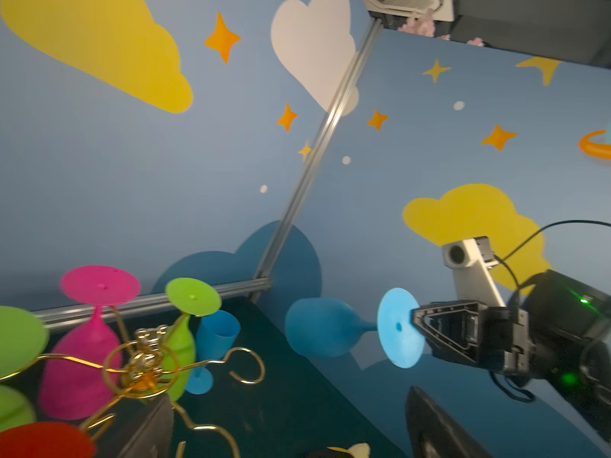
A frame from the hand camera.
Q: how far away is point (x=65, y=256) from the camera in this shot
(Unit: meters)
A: roughly 0.455m
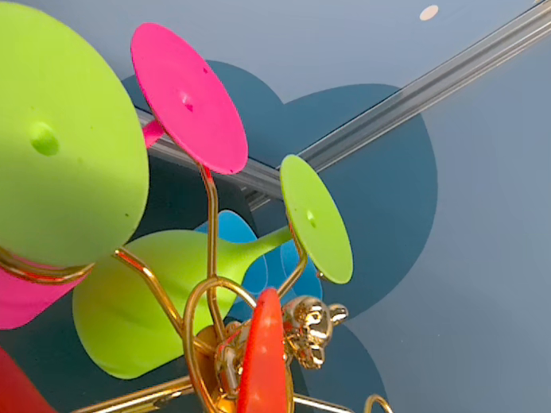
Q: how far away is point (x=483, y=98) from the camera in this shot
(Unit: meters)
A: roughly 0.833m
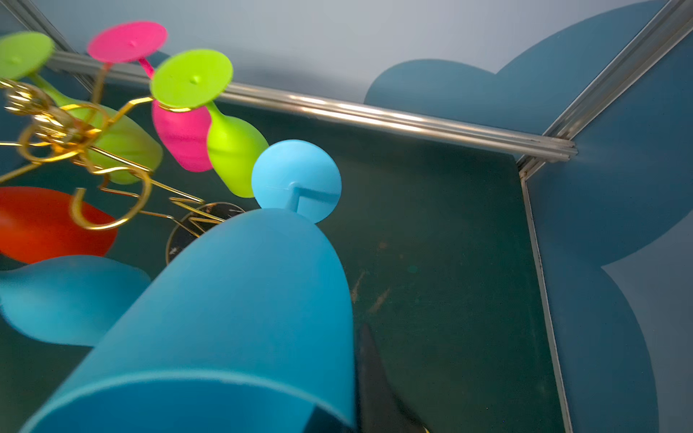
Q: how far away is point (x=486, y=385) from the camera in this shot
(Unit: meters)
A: roughly 0.380m
